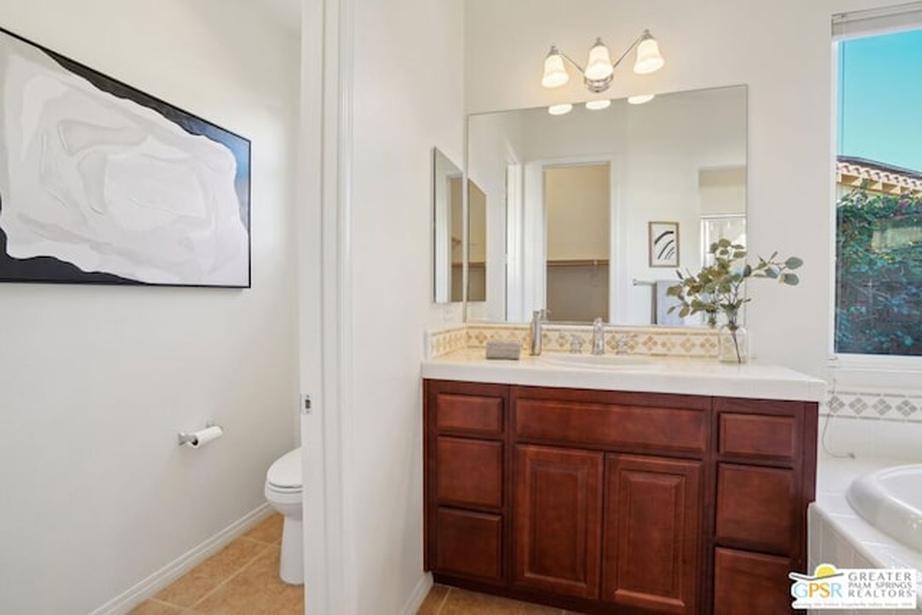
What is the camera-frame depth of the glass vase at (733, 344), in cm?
185.9
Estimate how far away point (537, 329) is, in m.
2.10
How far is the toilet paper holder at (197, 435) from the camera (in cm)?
191.5
